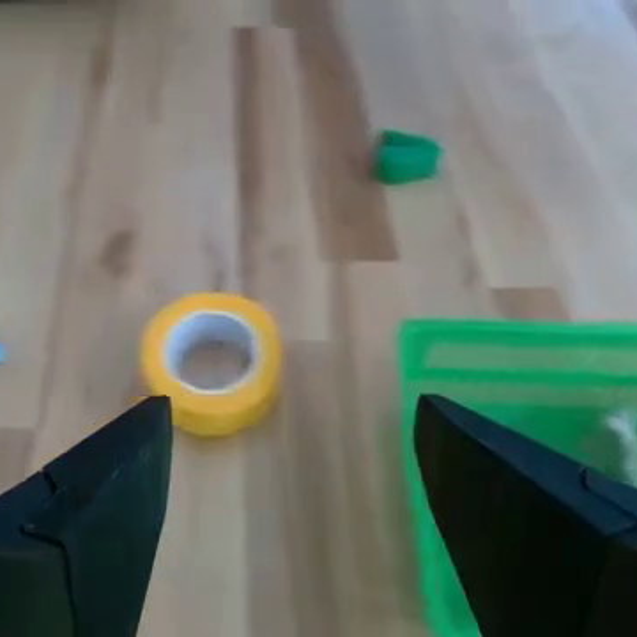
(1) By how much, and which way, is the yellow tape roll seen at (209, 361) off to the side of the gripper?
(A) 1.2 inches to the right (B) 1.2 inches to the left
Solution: (B)
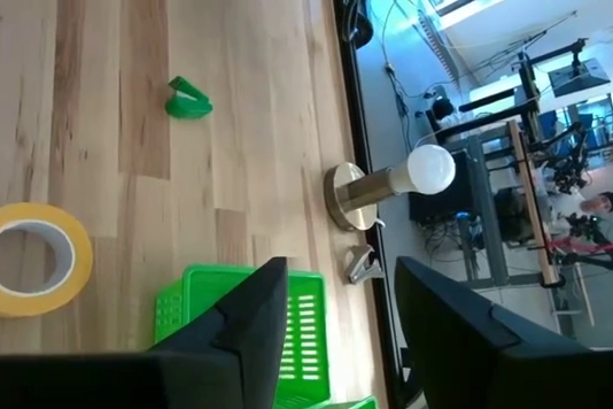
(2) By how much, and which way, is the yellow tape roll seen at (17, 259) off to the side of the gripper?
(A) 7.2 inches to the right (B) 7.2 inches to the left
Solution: (B)
